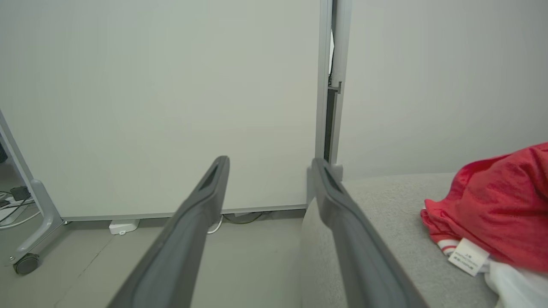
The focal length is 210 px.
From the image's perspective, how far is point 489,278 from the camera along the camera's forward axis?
186 mm

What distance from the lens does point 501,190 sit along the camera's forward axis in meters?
0.196

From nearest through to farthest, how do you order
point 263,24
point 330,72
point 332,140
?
point 263,24, point 330,72, point 332,140

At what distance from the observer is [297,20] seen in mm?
526

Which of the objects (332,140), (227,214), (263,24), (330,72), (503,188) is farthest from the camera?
(227,214)

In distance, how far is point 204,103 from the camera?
606 millimetres

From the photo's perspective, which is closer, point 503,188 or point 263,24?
point 503,188

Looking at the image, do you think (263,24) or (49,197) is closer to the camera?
(263,24)

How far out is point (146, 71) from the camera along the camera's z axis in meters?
0.565

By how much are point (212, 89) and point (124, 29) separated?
0.847ft

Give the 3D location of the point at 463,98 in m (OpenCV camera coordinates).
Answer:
(0.584, -0.168, 0.618)

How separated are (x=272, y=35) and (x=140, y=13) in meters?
0.335

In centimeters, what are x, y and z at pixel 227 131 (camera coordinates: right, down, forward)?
(-13.6, -6.7, 64.3)

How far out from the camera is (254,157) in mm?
683

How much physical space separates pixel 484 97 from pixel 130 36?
103.4 centimetres

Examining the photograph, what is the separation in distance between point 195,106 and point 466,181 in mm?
609

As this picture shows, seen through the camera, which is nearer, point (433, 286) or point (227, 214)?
point (433, 286)

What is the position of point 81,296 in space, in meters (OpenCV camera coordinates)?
(-0.542, 0.410, 0.564)

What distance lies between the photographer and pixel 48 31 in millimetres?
513

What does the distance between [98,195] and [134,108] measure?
375 millimetres

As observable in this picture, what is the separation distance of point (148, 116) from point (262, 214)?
0.536 m

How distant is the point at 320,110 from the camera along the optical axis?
2.057 ft

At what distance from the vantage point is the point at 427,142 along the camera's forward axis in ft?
2.227
